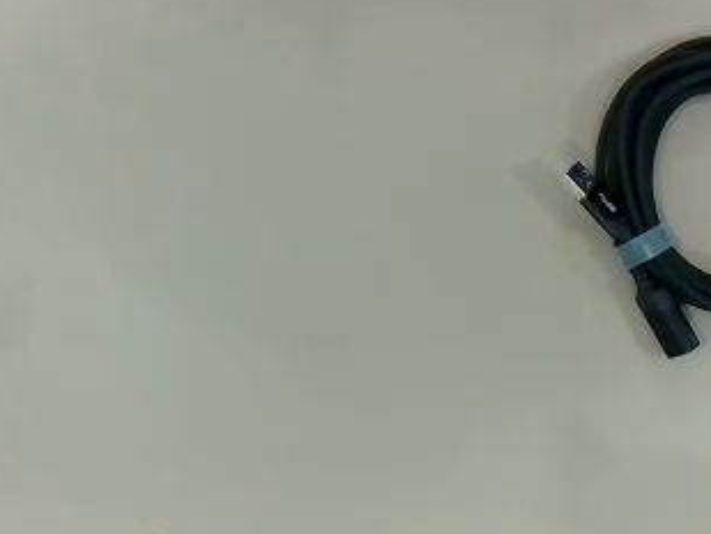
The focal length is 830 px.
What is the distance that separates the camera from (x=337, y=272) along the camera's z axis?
0.350 meters

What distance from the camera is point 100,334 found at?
1.163 ft

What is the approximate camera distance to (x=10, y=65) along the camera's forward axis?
0.361 m

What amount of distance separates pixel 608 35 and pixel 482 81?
2.42 inches

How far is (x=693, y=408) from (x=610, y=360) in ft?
0.147

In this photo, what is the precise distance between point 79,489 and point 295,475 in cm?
10.0

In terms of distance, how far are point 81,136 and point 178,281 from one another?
80mm

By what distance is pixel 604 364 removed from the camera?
0.344m

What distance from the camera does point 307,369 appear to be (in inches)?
13.77

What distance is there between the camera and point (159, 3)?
35.8cm

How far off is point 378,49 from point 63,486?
23.9 cm

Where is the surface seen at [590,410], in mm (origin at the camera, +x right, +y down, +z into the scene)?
(101, 61, 344)

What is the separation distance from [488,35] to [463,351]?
13.7 cm

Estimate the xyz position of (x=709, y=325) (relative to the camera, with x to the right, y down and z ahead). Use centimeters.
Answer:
(15.5, 2.4, 34.2)

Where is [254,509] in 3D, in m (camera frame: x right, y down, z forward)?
(-0.045, 0.105, 0.349)

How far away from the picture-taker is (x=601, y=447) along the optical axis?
343mm

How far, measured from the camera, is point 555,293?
0.346m

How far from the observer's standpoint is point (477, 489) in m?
0.345
